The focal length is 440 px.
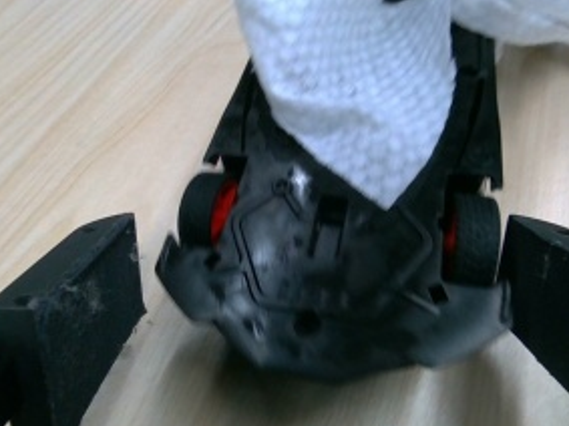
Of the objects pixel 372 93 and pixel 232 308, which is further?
pixel 372 93

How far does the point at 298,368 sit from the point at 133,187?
8.8 cm

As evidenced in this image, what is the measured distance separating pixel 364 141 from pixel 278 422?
0.066 m

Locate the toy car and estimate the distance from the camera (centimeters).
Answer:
(334, 268), 8.9 centimeters

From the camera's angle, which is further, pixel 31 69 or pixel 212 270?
pixel 31 69

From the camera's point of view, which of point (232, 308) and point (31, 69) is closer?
point (232, 308)

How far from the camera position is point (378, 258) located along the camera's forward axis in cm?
8.1

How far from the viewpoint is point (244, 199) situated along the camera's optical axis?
85mm

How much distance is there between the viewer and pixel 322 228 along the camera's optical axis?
0.092 m

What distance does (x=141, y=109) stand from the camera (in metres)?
0.160

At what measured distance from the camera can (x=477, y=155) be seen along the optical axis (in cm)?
8.6

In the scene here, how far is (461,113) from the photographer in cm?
10.6

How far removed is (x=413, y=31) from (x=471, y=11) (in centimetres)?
2.6

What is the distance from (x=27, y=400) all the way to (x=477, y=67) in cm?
12.0

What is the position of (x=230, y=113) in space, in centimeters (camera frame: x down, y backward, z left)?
(-2.2, -9.6, 1.2)

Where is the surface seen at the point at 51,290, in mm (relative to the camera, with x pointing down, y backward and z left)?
(11, -63, 34)

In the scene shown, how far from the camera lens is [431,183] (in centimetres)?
8.3

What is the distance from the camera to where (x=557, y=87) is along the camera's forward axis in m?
0.154
